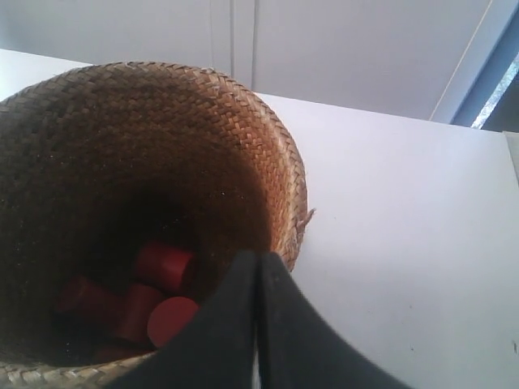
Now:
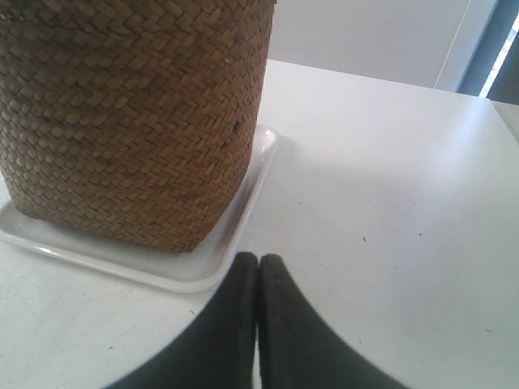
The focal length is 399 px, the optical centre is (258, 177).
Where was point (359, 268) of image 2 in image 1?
out of view
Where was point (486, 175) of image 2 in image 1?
[484, 261]
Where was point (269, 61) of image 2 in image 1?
[279, 102]
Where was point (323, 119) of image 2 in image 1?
[331, 193]
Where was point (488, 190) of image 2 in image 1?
[483, 284]
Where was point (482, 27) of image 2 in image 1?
[508, 17]
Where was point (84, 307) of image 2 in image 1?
out of view
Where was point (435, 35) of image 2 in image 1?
[455, 30]
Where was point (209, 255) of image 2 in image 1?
out of view
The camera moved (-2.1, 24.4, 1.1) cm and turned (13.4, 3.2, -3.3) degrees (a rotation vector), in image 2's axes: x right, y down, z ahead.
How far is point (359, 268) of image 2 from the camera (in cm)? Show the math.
Match in image 1: out of view, so can't triangulate
Depth by eye ≈ 33.6 cm
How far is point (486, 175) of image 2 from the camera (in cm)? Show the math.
Match in image 1: (484, 261)
Lens distortion: small
Corrected for the turn = (484, 261) rotated by (-13.4, -3.2, 3.3) degrees = (465, 375)
Parallax in y = 375 - 175 = 200 px
Pixels from centre = 375 - 177 = 198 px
Depth = (focal length × move down - pixels from centre × move ahead) / parallax = (399 × 24.4 - 198 × 1.1) / 200 = (9735.6 - 217.8) / 200 = 9517.8 / 200 = 47.6 cm
